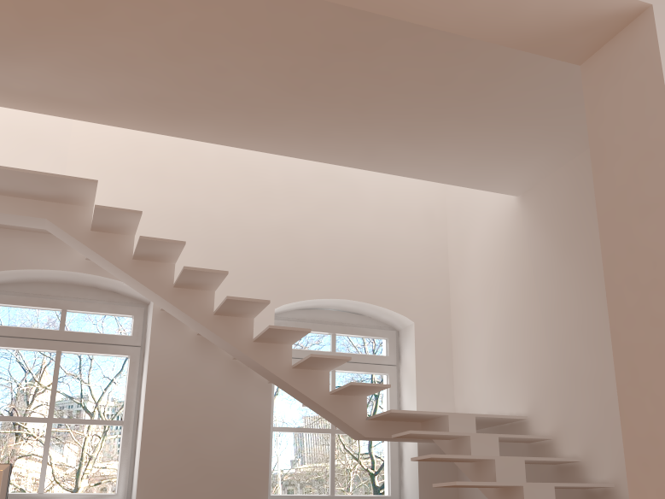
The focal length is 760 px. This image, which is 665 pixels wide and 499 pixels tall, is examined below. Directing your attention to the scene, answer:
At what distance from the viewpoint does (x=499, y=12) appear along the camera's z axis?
3.29m

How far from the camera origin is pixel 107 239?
5.43 m

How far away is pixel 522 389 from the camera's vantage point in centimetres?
573

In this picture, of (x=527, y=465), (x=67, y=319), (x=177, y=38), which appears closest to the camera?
(x=177, y=38)

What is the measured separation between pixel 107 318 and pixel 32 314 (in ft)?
2.35

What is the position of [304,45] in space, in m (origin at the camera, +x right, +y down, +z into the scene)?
(-0.15, -1.13, 4.23)

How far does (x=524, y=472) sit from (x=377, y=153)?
2.40 m

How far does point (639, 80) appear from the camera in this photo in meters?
3.23

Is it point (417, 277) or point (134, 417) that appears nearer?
point (134, 417)

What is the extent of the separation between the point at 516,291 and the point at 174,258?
105 inches

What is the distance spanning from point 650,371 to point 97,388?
6.07 meters

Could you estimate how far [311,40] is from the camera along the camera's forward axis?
4.18m

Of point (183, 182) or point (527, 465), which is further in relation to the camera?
point (183, 182)

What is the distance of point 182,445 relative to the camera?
5802mm

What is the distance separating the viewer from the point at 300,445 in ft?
27.0

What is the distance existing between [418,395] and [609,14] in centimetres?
407

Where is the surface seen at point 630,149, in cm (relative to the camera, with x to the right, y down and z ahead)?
(129, -44, 323)

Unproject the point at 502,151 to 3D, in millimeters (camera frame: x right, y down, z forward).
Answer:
(1217, -700, 5382)

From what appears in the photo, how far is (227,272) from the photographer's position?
5.18 m

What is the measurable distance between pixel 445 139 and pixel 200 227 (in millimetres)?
2305

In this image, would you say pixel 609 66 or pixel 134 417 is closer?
pixel 609 66

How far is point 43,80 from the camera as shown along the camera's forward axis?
4619 millimetres

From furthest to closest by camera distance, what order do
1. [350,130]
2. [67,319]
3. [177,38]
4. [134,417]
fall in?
[67,319] > [134,417] > [350,130] > [177,38]
